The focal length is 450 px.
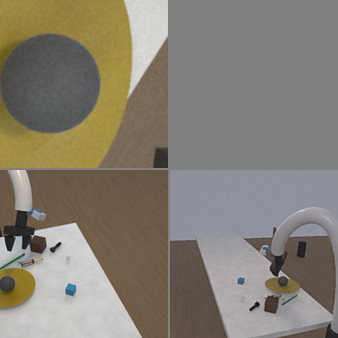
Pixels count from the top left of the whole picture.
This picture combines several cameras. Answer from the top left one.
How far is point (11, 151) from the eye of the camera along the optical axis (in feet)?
1.000

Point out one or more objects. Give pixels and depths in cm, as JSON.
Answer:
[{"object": "ball", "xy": [49, 84], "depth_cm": 24.8}]

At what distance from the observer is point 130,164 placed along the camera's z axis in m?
1.739

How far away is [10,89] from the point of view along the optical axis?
0.841 feet

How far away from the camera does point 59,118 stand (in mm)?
256

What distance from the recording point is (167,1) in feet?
1.303

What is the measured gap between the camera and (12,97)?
256 mm

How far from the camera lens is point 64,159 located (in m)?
0.331
